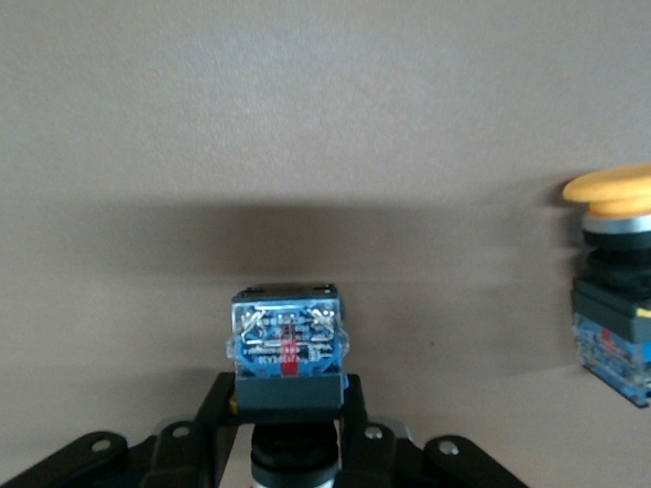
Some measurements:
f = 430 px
Question: So which is further, the spot at (x=629, y=427) or the spot at (x=544, y=125)? Answer in a sentence.
Answer: In terms of distance to the camera, between the spot at (x=629, y=427) and the spot at (x=544, y=125) the larger belongs to the spot at (x=629, y=427).

Question: What's the distance to the spot at (x=597, y=393) from the camera position? Answer in a sentence.
Answer: The photo places the spot at (x=597, y=393) at a depth of 17.8 cm.

Question: Checking: how far is the spot at (x=566, y=431) from my camera right now? Answer in a sentence.
Answer: The spot at (x=566, y=431) appears at a camera distance of 18.1 cm.

Question: Tell me the distance from the viewpoint to the spot at (x=167, y=427). Answer in a sentence.
Answer: Relative to the camera, the spot at (x=167, y=427) sits at a depth of 11.9 cm.

Question: i need the depth for the spot at (x=116, y=205)
Answer in a sentence.
Answer: Judging by eye, the spot at (x=116, y=205) is 15.5 cm from the camera.

Question: Report the point-to-point distance between the spot at (x=544, y=125) and the spot at (x=597, y=393). Answer in a sentence.
Answer: The spot at (x=544, y=125) and the spot at (x=597, y=393) are 11.3 cm apart.

Question: How far does the camera sit from the spot at (x=536, y=333)? Answer in a sentence.
Answer: The spot at (x=536, y=333) lies at roughly 17.1 cm from the camera.

